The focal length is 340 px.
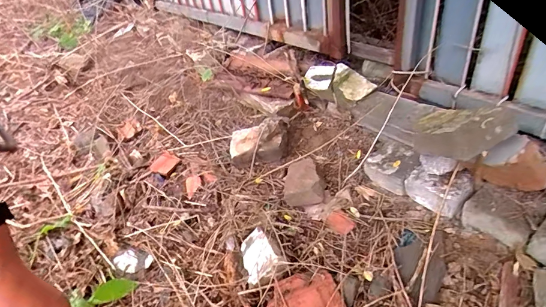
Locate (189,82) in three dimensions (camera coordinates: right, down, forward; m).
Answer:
(-0.343, -0.293, 1.395)

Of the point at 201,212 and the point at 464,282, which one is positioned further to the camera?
the point at 201,212

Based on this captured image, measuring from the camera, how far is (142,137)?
128.6 cm

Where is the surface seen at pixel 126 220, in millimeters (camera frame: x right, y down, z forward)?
(-437, 200, 1013)

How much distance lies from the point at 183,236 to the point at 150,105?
0.703 meters

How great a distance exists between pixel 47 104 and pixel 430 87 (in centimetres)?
169.6

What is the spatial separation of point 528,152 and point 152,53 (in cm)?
174.4

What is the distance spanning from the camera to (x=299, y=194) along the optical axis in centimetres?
84.5

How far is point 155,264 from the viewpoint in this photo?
0.884 metres

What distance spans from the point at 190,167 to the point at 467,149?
797mm

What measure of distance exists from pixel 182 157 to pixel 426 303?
0.824 metres

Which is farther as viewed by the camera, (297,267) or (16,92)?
(16,92)

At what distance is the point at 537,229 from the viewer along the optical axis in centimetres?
58.1

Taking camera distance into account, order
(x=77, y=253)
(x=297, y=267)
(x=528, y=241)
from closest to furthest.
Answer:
1. (x=528, y=241)
2. (x=297, y=267)
3. (x=77, y=253)

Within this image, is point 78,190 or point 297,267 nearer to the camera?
point 297,267

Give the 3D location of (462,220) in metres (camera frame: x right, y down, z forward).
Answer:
(0.379, 0.134, 0.678)

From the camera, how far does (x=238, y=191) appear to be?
0.991 metres

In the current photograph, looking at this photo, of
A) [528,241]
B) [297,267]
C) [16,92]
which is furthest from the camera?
[16,92]

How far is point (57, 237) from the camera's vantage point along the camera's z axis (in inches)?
37.97

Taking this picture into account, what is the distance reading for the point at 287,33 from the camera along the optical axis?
1.210 metres

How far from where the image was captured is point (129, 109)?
1460 mm

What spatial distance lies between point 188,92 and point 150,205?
558mm

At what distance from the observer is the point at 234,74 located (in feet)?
4.121
